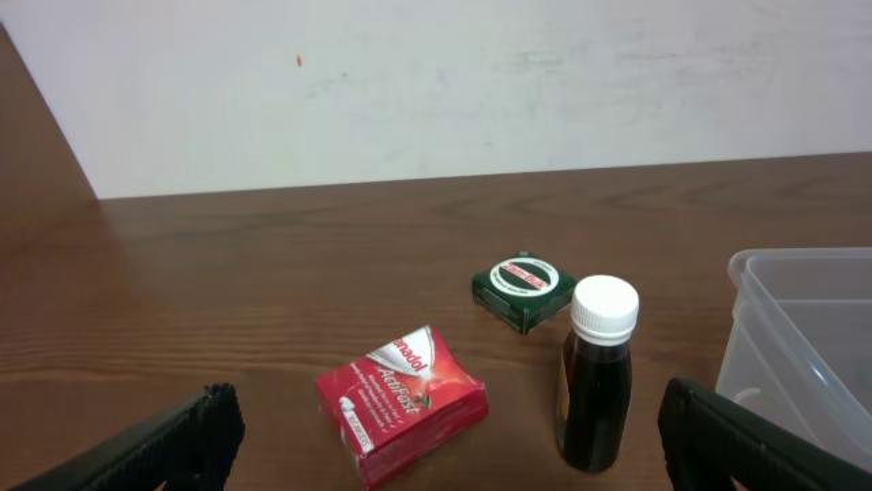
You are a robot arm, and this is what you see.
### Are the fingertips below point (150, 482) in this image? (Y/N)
N.

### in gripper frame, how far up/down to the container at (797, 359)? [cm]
The TCP, moving up or down in the gripper's own frame to center on the container at (797, 359), needs to go 6.4 cm down.

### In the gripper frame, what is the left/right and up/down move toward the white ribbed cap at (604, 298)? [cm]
To center the white ribbed cap at (604, 298) on the tool axis, the gripper moves 7.8 cm right and 4.1 cm down.

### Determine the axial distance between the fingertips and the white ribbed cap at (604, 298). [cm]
In the pointing direction, the distance still to close between the jaws and the white ribbed cap at (604, 298) is 10.5 cm.

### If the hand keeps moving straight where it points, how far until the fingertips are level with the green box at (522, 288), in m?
Only counting the approach direction, the green box at (522, 288) is forward of the fingertip plane by 0.235 m.

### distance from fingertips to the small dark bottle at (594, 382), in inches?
Measured from the fingertips, the small dark bottle at (594, 382) is 5.8 in away.

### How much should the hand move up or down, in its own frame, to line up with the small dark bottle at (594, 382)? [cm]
In the gripper's own frame, the vertical correction needed to align with the small dark bottle at (594, 382) is 8.3 cm down.

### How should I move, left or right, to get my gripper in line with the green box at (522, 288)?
To grasp the green box at (522, 288), the jaws have to slide right.

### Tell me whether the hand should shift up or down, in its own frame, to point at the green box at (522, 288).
In gripper coordinates, the vertical direction toward the green box at (522, 288) is down.

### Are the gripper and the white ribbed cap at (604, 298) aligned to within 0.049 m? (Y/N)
N

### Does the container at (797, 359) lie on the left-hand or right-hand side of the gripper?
With respect to the fingers, the container at (797, 359) is located on the right.

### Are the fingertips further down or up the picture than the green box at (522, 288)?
In the picture, the fingertips appear further down.

